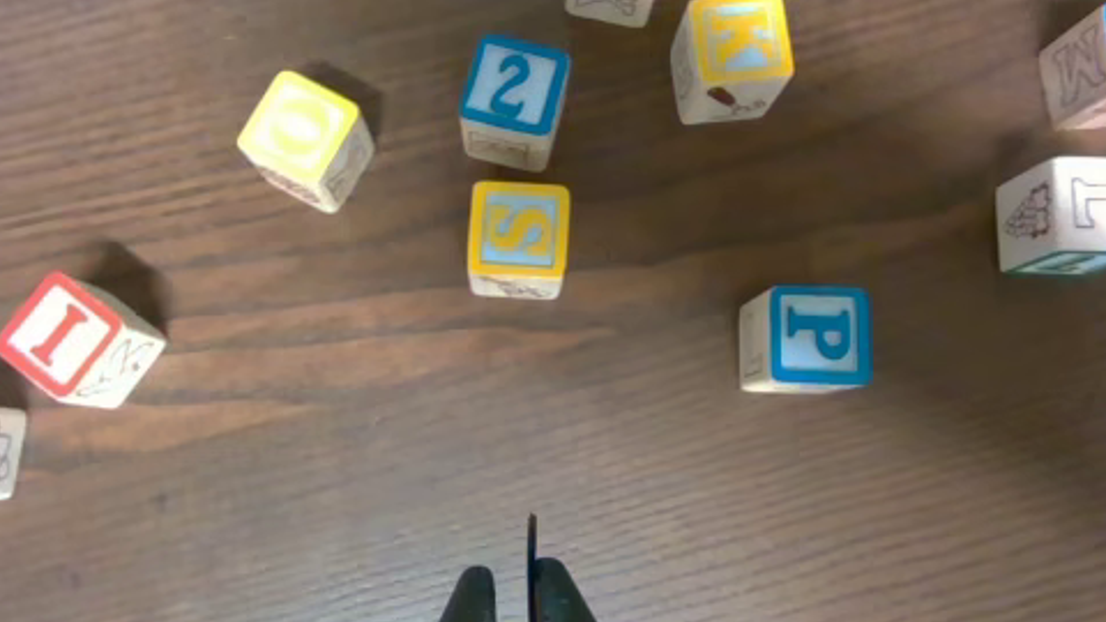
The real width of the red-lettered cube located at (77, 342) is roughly 4.1 centimeters.
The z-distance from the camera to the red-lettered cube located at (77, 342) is 22.3 centimeters.
